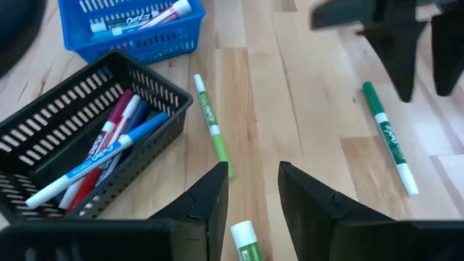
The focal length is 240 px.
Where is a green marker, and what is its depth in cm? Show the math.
Pixel: (390, 141)
Endpoints: (365, 82), (414, 194)
Size in the image = √((414 - 365)² + (194 - 82)²) = 122 px
Actual size ≈ 13.5 cm
Depth = focal length × actual size / size in the image = 240 × 13.5 / 122 = 26.6 cm
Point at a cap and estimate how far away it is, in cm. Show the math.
Pixel: (242, 230)
Endpoints: (233, 237), (254, 230)
Size in the image = √((254 - 233)² + (237 - 230)²) = 22 px
Actual size ≈ 1.8 cm
Depth = focal length × actual size / size in the image = 240 × 1.8 / 22 = 19.6 cm
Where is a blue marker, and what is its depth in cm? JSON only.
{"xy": [135, 134], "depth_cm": 22.6}
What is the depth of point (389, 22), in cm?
17.4
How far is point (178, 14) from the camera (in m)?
0.282
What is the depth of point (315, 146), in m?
0.248
